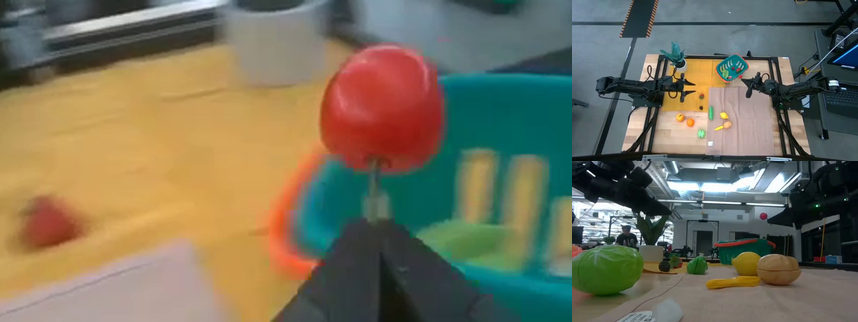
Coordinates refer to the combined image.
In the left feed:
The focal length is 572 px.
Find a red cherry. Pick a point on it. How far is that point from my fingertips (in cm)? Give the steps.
Where the fingertips would meet: at (376, 255), depth ≈ 10.9 cm
Red cherry: at (381, 105), depth ≈ 10.7 cm
Ahead = object depth - fingertip depth = 10.7 - 10.9 = -0.2 cm
Right of the fingertips ≈ 0.1 cm
Down from the fingertips ≈ -2.8 cm
Straight-line distance = √(ahead² + right² + down²) = √((-0.2)² + 0.1² + (-2.8)²) = 2.8 cm
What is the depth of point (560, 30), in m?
3.175
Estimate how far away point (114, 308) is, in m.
0.309
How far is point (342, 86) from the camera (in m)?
0.113
